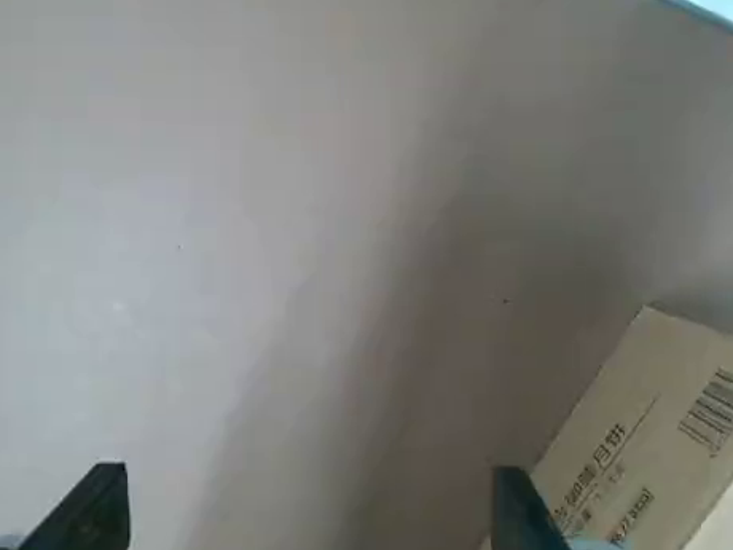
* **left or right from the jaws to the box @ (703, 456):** right
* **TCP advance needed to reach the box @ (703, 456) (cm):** 25.8
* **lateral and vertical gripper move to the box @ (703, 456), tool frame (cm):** right 24.9 / down 10.7
